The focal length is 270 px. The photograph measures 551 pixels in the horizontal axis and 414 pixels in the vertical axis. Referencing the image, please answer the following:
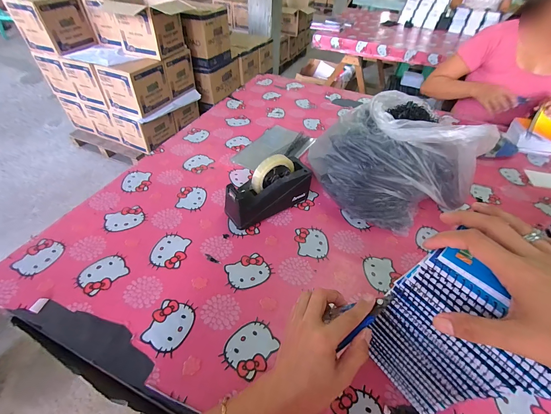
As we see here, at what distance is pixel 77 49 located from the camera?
2.148m

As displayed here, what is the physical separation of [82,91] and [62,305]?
241.8 cm

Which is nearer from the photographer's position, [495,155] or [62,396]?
[495,155]

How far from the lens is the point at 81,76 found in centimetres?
212.6

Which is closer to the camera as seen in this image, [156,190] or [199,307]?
[199,307]

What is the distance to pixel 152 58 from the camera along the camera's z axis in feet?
6.560

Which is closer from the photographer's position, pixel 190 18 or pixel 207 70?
pixel 190 18

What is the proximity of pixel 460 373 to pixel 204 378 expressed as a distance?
0.343 metres

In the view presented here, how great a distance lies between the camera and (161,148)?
2.708ft

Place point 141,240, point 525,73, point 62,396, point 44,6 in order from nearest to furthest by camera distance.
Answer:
1. point 141,240
2. point 525,73
3. point 62,396
4. point 44,6

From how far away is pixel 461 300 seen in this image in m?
0.239

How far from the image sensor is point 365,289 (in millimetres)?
520

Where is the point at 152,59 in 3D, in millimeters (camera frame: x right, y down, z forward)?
(-911, -1089, 1969)

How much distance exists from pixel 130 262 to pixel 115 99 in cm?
201.0

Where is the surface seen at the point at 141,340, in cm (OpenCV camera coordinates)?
(-22.1, 22.0, 44.3)

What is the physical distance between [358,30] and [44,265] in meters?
2.526

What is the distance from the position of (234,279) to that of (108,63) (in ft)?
6.811

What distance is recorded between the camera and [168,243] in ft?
1.914

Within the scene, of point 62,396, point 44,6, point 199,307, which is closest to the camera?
point 199,307

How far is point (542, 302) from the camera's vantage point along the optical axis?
0.610 feet

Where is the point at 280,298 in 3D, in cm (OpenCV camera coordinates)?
(0.9, 17.2, 50.4)

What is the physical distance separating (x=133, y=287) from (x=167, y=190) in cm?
28.1

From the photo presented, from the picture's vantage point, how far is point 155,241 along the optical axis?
58.3 cm
